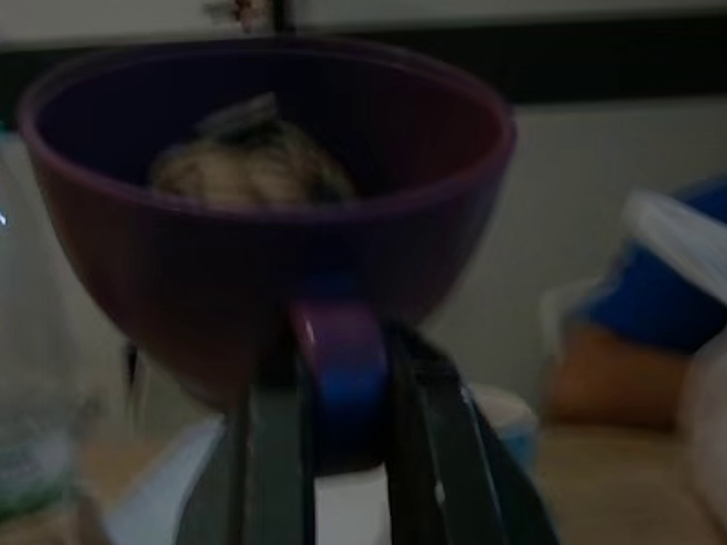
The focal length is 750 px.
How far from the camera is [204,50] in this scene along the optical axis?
0.194m

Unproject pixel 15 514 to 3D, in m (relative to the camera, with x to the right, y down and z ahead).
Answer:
(-0.179, 0.125, 0.368)

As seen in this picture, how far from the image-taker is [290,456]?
0.076 m

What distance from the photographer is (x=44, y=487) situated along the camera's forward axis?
0.380m

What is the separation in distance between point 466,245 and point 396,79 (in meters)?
0.069

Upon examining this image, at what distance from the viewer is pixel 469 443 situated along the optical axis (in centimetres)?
7.9

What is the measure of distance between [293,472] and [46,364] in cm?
35.0

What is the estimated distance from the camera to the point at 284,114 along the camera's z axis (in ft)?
0.638

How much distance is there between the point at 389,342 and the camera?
99mm

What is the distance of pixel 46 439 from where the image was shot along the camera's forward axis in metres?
0.383

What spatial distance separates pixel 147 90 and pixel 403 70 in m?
0.065

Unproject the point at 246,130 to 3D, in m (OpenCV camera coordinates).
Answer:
(-0.028, -0.034, 0.175)

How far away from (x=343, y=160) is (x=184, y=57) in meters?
0.049

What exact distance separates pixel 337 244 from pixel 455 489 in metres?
0.046

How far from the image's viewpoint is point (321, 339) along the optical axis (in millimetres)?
96

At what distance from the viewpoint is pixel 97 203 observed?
0.114m

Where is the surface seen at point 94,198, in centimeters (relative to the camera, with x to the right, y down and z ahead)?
(-4.3, -1.2, 11.4)
